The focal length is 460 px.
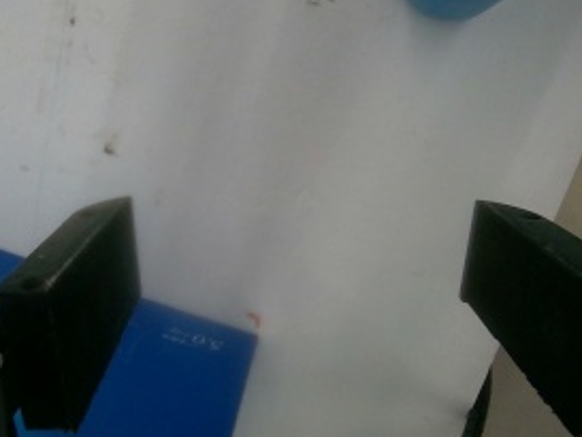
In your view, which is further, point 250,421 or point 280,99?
point 250,421

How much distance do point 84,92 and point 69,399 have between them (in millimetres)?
230

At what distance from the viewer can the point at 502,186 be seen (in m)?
0.264

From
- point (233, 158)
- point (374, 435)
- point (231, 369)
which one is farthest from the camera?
point (374, 435)

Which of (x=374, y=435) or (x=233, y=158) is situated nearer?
(x=233, y=158)

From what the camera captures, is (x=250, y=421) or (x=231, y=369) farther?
(x=250, y=421)

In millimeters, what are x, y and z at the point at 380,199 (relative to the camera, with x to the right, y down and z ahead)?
(50, -11, 269)

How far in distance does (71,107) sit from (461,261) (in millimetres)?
246

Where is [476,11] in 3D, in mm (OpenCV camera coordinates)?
(88, -99, 226)

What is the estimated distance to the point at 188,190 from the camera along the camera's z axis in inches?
10.73

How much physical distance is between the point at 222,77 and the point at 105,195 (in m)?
0.101

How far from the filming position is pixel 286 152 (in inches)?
10.43

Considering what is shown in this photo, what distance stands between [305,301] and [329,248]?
0.036 metres

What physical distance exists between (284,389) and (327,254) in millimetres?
93

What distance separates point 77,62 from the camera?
0.260 m

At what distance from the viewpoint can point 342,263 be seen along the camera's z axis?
27.8cm

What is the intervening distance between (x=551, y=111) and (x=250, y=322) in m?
0.207

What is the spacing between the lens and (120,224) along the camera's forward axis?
0.104m

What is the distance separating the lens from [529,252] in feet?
0.283

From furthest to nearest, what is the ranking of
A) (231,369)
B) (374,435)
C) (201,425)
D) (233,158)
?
(374,435) → (233,158) → (231,369) → (201,425)

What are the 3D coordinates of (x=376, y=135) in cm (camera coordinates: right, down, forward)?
(4.7, -4.6, 26.1)

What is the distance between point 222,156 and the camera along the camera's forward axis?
267 millimetres

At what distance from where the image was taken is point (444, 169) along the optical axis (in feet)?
0.865
